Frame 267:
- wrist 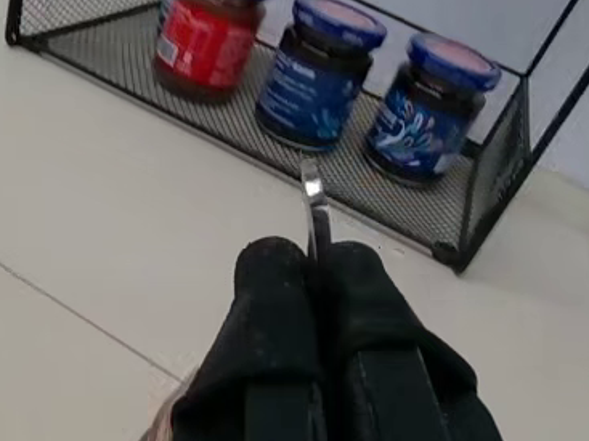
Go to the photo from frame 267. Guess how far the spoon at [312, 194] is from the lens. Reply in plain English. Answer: Depth: 11.0 centimetres.
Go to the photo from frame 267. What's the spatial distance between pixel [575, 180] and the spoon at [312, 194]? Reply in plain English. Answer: Somewhere around 46.4 centimetres.
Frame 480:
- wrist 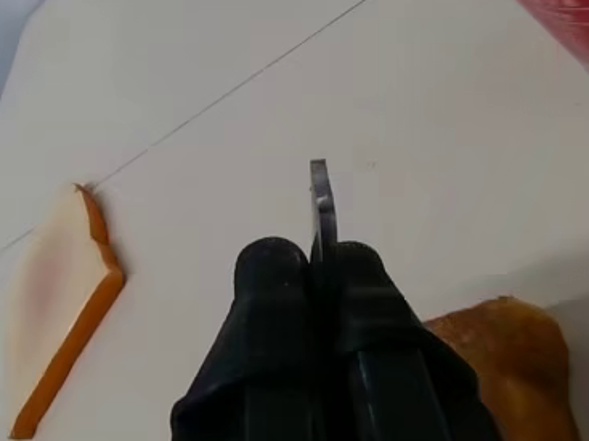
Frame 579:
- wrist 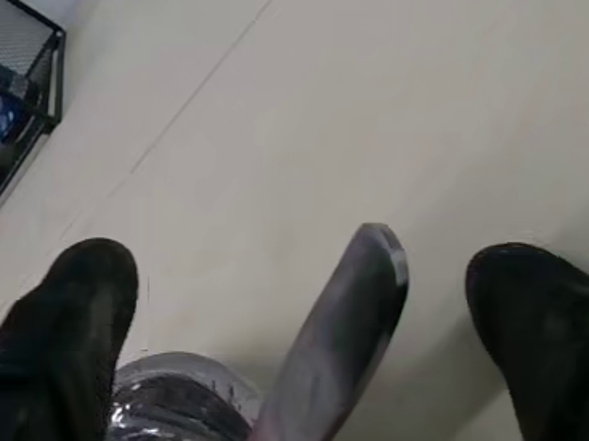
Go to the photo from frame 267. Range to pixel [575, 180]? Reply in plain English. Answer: Roughly 51.9 centimetres.
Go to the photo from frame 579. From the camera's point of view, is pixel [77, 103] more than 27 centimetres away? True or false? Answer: True.
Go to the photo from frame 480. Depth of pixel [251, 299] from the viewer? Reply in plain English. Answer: 7.8 centimetres from the camera.
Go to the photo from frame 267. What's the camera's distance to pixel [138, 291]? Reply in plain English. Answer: Looks like 24.0 centimetres.
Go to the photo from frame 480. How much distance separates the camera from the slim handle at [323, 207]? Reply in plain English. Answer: The slim handle at [323, 207] sits about 9.1 centimetres away.
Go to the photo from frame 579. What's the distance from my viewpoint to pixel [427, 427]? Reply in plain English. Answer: It's roughly 10.6 centimetres from the lens.
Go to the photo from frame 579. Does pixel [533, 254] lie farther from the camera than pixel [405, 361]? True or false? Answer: False.
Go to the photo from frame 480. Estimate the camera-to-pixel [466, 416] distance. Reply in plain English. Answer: It's 6.6 centimetres away.
